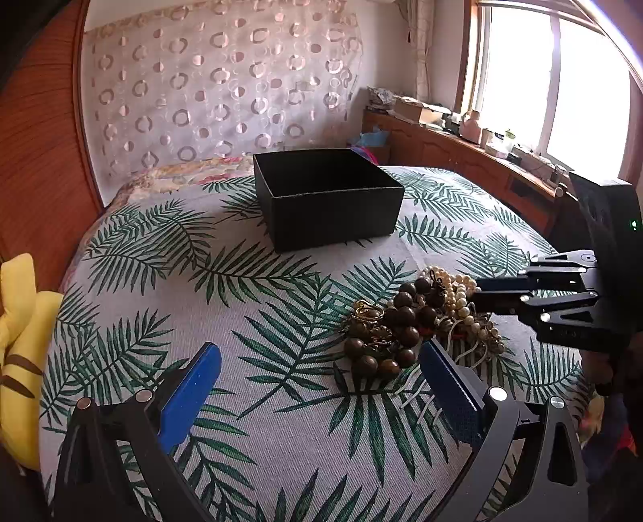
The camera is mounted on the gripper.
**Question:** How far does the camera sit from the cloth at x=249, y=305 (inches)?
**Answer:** Approx. 7.0in

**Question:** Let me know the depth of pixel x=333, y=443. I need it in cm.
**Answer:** Approx. 11.1cm

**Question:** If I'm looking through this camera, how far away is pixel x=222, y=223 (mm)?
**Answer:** Approx. 253mm

